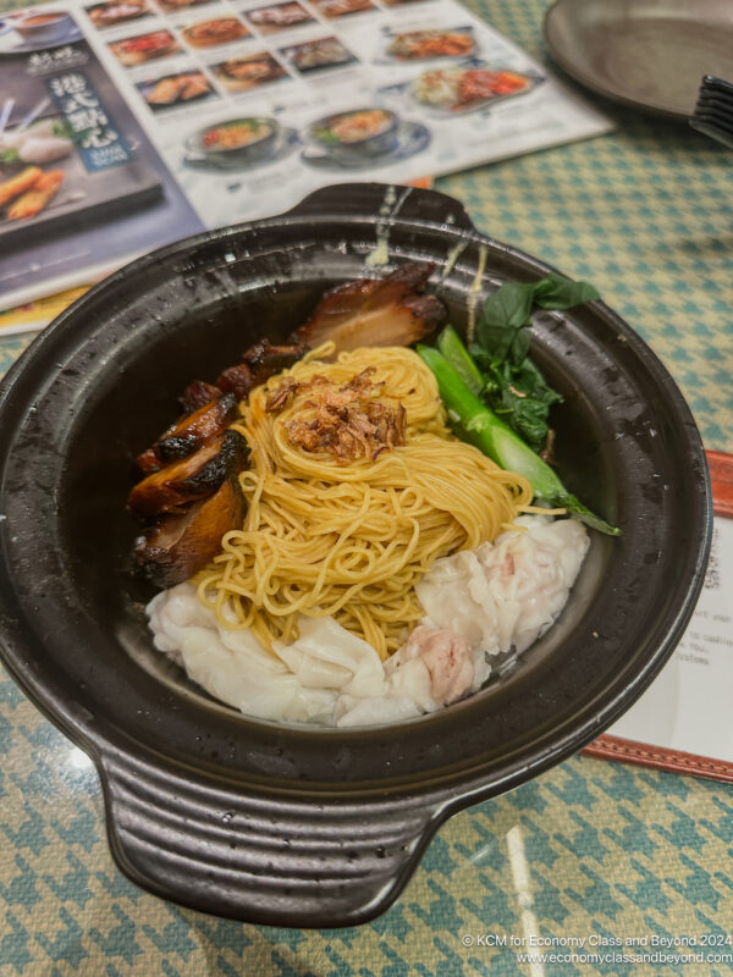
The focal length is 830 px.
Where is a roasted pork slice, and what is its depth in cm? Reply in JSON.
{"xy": [375, 312], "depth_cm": 33.2}
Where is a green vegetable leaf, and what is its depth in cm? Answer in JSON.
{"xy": [513, 352], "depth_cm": 31.7}
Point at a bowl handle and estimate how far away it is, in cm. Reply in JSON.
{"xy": [259, 846], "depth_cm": 20.8}
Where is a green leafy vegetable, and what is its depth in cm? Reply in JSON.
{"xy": [501, 440], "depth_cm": 31.1}
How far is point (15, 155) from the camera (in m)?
0.445
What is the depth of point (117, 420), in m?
0.293
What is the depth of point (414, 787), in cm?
21.5
